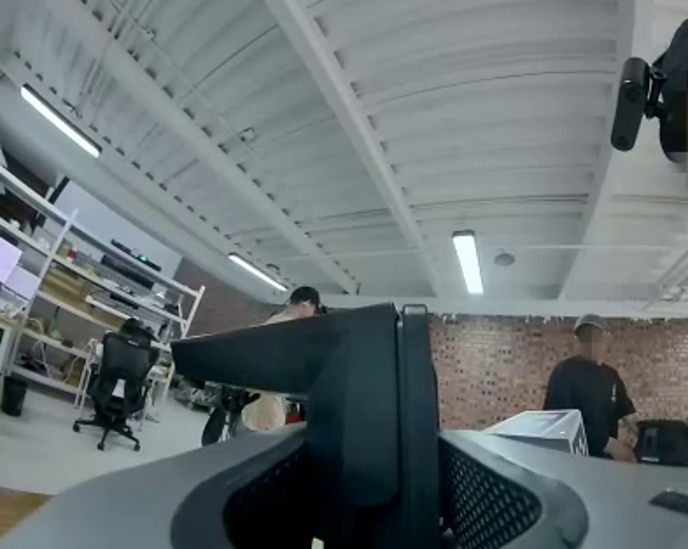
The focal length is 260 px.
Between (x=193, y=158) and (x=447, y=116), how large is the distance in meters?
2.639

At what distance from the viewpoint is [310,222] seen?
3.326 m

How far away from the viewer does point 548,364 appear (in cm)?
257.8

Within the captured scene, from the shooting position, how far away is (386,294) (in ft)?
14.810

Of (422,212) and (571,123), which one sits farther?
(422,212)

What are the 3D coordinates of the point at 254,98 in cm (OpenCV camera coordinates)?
(-74.9, -140.3, 190.5)

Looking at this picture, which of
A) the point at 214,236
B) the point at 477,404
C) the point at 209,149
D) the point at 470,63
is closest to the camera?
the point at 470,63

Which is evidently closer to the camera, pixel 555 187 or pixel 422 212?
pixel 555 187

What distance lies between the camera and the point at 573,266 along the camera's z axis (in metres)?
2.216

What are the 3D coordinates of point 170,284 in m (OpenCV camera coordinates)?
(-2.425, 0.116, 3.453)

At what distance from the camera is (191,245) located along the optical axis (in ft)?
13.591

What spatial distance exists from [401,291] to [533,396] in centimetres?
256.0

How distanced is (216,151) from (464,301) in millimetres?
3589

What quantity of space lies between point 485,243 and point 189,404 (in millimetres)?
5491

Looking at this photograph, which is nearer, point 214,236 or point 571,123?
point 571,123

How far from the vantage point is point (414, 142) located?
190.4 centimetres

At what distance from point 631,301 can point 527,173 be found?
8.678ft

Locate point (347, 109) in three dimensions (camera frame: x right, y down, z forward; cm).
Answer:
(-0.4, -108.4, 158.8)

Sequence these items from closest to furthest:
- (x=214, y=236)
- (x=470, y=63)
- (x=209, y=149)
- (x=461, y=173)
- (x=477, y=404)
1. (x=470, y=63)
2. (x=461, y=173)
3. (x=209, y=149)
4. (x=477, y=404)
5. (x=214, y=236)

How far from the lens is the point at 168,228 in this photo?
12.547 ft

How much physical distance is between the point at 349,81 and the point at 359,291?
3.543 m

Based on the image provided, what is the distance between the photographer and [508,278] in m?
3.173

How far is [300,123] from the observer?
2.033m
